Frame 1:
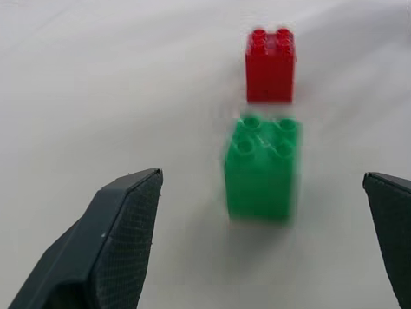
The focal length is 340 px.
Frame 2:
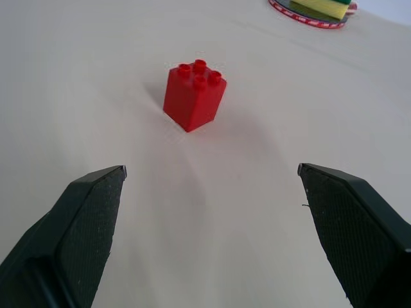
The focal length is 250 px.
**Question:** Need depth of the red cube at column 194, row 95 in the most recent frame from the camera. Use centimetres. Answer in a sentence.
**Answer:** The range from the camera to the red cube at column 194, row 95 in the most recent frame is 17.6 cm.

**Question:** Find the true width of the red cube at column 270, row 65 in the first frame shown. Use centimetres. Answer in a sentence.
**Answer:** A gripper closing on the red cube at column 270, row 65 in the first frame shown needs an opening of about 3.3 cm.

